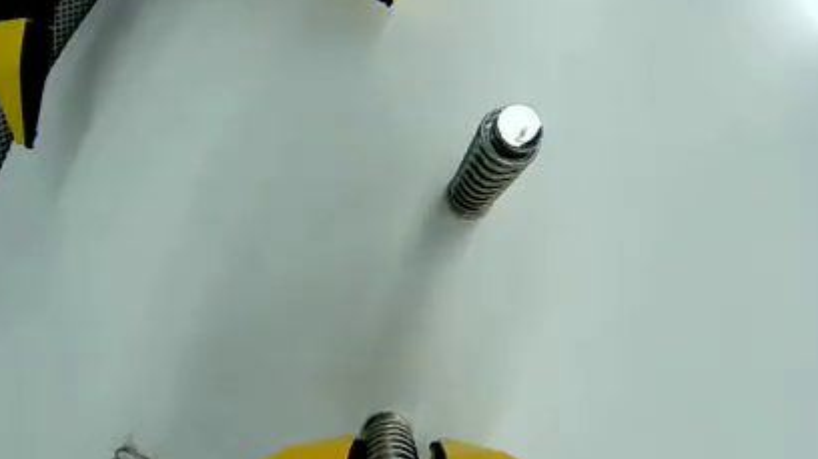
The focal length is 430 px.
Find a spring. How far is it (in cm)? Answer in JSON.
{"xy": [502, 149], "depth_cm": 9.6}
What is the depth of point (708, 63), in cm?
17.4
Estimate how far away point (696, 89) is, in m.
0.17
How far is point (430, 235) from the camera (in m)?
0.15
